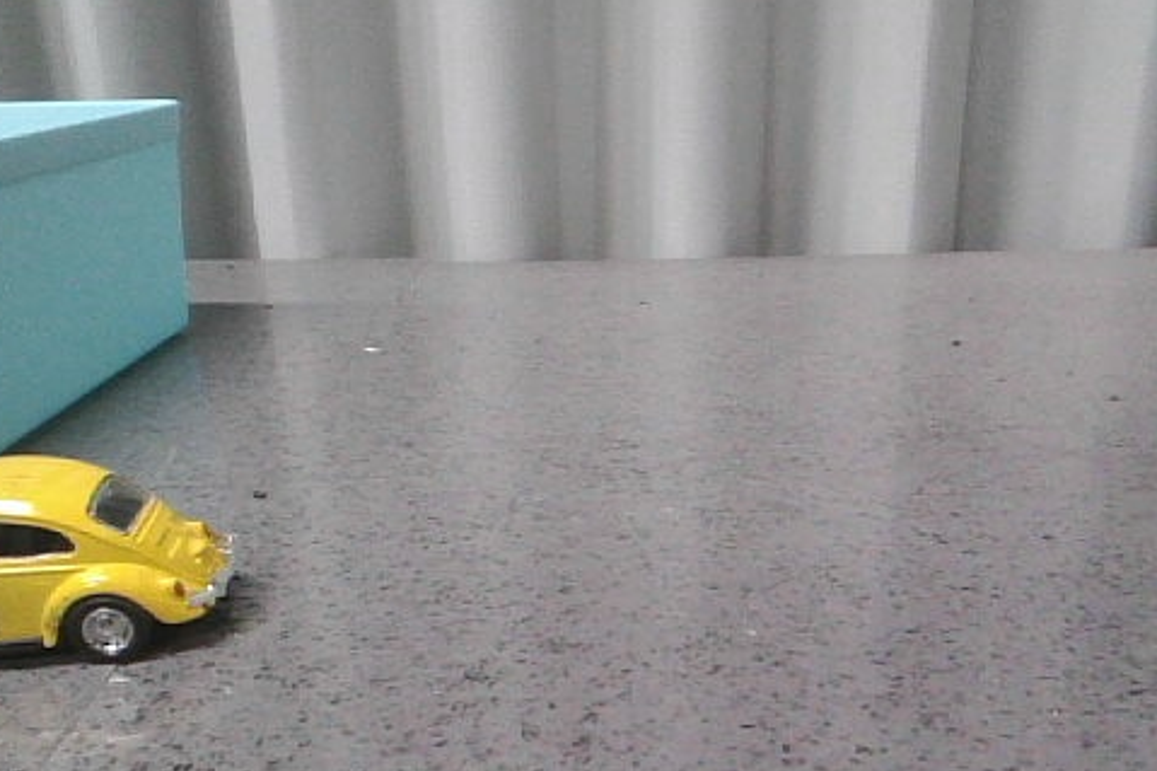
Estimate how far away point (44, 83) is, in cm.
77.7
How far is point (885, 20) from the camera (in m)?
0.68
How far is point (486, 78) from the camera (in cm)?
68.3
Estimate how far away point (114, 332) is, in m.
0.49
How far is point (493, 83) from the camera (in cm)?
68.5
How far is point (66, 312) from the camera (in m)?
0.45
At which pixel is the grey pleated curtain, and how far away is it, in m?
(327, 112), 0.718 m
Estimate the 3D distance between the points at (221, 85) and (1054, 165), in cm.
54.0
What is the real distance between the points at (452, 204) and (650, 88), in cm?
13.6
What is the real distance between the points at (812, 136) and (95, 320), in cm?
46.0
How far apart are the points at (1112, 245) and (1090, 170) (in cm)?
4.7
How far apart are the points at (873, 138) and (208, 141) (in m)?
0.43
